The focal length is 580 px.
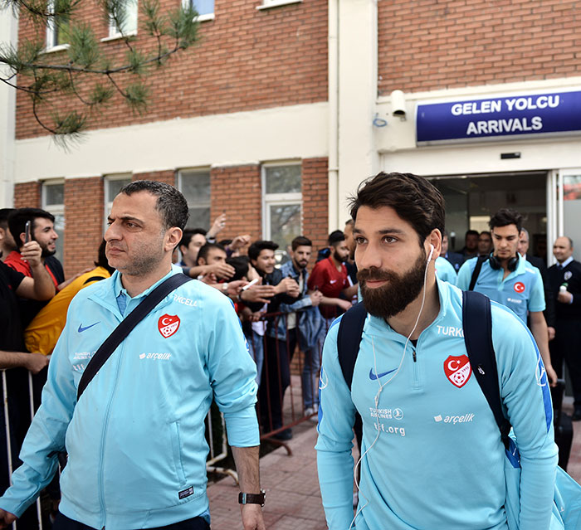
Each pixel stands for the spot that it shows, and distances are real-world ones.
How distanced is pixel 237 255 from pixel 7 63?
11.9ft

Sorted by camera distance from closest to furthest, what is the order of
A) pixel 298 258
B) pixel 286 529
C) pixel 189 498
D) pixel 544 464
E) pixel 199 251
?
pixel 544 464
pixel 189 498
pixel 286 529
pixel 199 251
pixel 298 258

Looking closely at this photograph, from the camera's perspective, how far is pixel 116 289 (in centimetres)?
247

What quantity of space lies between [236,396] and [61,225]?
10280 millimetres

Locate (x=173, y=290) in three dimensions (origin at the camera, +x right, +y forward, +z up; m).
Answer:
(-0.49, 2.43, -0.11)

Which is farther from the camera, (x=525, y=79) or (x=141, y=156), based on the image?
(x=141, y=156)

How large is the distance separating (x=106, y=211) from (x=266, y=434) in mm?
6712

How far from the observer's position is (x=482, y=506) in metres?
1.81

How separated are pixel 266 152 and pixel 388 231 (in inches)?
311

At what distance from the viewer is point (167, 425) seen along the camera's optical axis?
2.20 metres

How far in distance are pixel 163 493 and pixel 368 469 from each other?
0.78 m

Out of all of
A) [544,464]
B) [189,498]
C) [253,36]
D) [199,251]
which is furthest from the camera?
[253,36]

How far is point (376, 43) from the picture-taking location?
8758mm

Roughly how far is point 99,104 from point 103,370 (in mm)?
3700

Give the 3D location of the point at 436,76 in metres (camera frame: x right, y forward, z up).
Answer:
(2.10, 8.38, 2.71)

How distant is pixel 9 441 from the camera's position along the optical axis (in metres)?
3.40

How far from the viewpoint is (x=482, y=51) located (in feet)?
26.6

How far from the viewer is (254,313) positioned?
5902 millimetres

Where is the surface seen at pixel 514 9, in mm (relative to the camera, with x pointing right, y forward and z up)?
(3056, 7965, 3493)

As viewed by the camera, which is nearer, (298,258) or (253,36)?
(298,258)

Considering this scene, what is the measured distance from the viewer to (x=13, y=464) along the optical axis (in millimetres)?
3438

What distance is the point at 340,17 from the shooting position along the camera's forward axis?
8.83 metres

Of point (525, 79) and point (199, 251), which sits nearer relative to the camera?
point (199, 251)
